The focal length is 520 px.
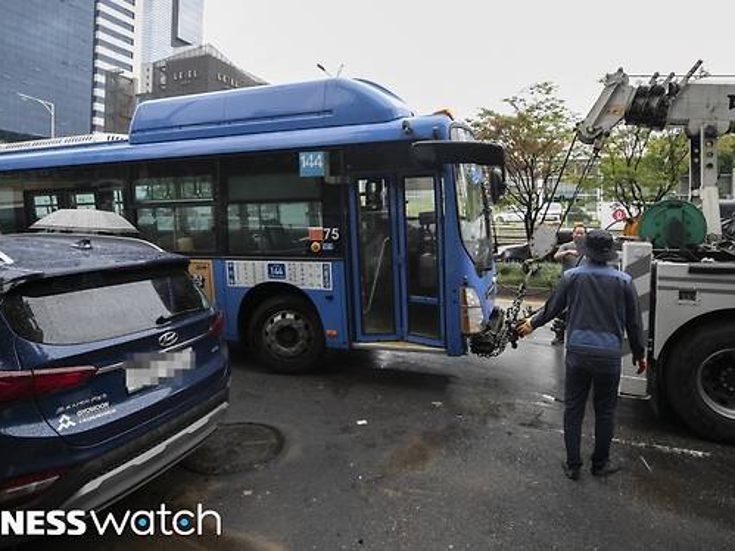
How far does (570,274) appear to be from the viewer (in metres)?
3.85

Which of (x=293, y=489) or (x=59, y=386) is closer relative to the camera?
(x=59, y=386)

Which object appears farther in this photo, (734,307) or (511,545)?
(734,307)

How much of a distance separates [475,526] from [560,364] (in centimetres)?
394

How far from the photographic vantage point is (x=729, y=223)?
668 cm

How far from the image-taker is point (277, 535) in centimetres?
314

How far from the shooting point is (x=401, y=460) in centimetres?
407

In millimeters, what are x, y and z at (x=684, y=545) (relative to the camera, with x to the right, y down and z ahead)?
(1840, 1569, 2972)

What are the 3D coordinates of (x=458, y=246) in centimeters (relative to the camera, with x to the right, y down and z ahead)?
(94, -30, 536)

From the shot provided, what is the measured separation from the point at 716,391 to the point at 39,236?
5.55m

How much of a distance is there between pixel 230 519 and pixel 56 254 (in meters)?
1.95

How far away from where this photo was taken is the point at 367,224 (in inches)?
229

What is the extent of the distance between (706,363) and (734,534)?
1.62 meters

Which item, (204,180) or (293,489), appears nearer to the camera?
(293,489)

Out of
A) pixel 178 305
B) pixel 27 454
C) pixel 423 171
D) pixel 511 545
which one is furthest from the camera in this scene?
pixel 423 171

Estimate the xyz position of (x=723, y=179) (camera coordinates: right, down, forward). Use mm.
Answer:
(14754, -3998, 21110)

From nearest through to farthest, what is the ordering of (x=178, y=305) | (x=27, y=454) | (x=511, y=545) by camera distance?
(x=27, y=454)
(x=511, y=545)
(x=178, y=305)

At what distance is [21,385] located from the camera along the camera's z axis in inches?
98.8

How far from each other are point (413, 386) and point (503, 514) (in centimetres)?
255

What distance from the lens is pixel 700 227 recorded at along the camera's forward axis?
5011 millimetres

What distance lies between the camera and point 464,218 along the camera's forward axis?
5490mm

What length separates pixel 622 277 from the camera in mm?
3712

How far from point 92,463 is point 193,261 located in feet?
13.4
